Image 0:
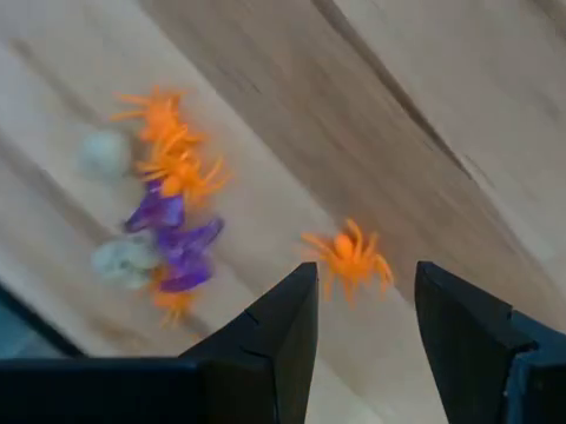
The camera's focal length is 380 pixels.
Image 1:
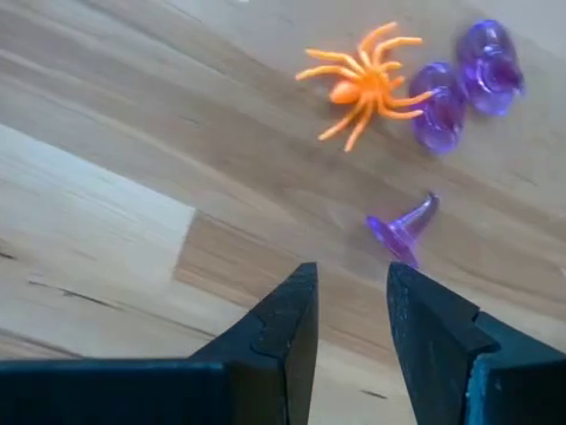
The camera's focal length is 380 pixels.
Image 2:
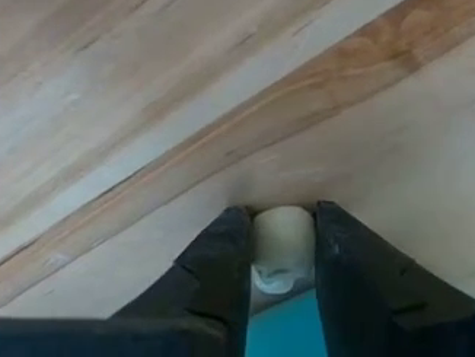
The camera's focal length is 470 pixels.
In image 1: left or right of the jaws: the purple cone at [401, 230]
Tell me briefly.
Right, judging by the image.
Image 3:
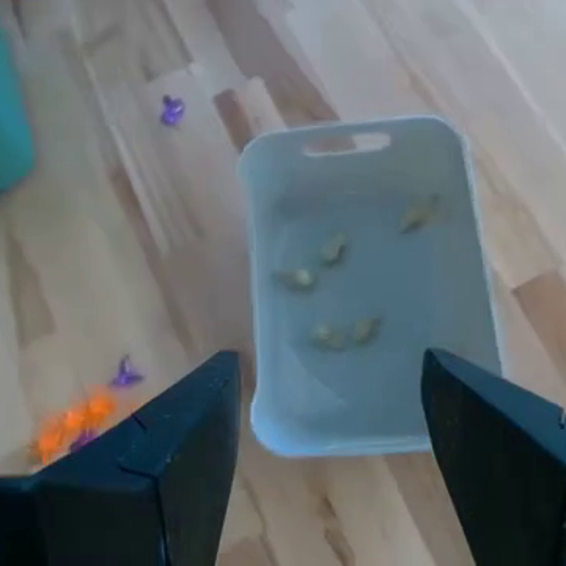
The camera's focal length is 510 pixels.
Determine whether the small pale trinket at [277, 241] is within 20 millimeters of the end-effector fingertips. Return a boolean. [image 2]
true
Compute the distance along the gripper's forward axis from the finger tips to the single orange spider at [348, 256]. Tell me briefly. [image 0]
About 23 millimeters, forward only.
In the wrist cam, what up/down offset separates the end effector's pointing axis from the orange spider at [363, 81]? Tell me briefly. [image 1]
I'd say 52 millimeters up.
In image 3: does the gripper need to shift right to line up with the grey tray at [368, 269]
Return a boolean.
true
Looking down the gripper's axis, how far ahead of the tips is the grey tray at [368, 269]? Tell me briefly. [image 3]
257 millimeters ahead.
